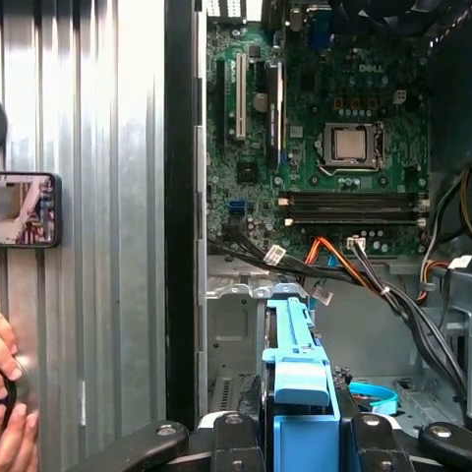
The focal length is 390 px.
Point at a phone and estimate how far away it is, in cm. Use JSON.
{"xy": [6, 208], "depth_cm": 40.1}
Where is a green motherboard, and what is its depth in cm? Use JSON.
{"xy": [351, 95], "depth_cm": 41.4}
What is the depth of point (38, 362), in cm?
41.9
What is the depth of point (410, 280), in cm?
43.4
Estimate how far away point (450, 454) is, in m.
0.097
